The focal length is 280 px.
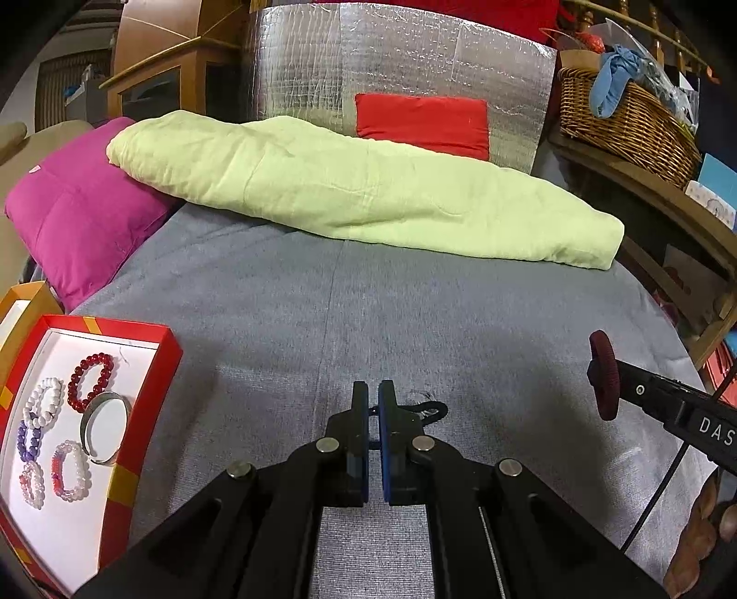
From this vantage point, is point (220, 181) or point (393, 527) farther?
point (220, 181)

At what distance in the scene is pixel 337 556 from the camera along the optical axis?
0.113 metres

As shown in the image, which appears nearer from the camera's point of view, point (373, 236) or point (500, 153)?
point (373, 236)

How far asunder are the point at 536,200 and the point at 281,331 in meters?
0.429

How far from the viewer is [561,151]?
0.668 metres

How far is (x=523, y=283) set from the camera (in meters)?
0.323

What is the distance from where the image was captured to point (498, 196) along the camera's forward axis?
0.386m

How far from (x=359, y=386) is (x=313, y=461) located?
49 millimetres

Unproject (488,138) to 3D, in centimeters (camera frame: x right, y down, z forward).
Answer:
(37.4, -55.0, 69.4)

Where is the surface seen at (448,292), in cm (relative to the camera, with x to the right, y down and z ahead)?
(8.6, -2.5, 29.2)

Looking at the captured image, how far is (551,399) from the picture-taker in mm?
195

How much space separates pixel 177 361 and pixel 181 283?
0.407 feet

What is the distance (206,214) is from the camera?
0.365 m

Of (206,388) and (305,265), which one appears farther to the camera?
(305,265)

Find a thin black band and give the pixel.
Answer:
[431, 409]

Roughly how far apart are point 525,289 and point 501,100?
2.499ft

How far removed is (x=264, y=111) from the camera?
720mm

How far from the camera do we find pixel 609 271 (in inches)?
16.01
